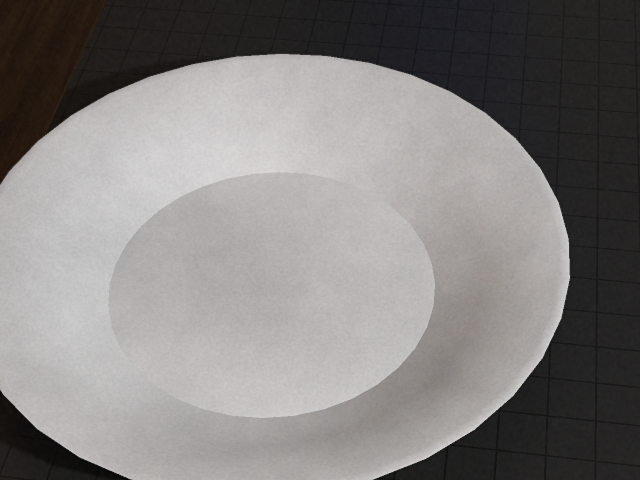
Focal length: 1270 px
Checking: how far is the spot at pixel (x=410, y=265) from my camera right now in inches? Leave out the unit.
=> 15.6
Checking: how far is the plate at (x=274, y=272) from my camera right now in inches? Leave out the unit.
=> 15.6
Checking: how far is the spot at pixel (x=479, y=401) from my camera right now in inches? Leave out the unit.
=> 13.3
